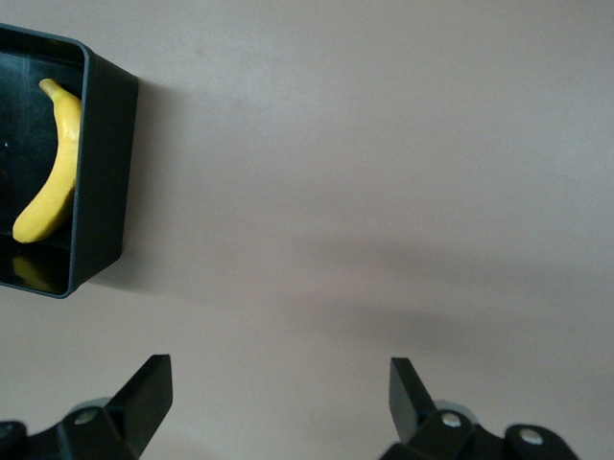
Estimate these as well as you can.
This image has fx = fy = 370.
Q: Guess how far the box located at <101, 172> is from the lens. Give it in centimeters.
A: Seen from the camera, the box located at <101, 172> lies at a depth of 37.6 cm.
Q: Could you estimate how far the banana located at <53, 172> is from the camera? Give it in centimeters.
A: Seen from the camera, the banana located at <53, 172> lies at a depth of 40.5 cm.
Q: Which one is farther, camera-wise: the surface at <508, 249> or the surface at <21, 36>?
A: When the surface at <508, 249> and the surface at <21, 36> are compared by camera distance, the farther is the surface at <508, 249>.
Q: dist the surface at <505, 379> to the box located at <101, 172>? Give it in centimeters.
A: The surface at <505, 379> and the box located at <101, 172> sit about 51.9 cm from each other.
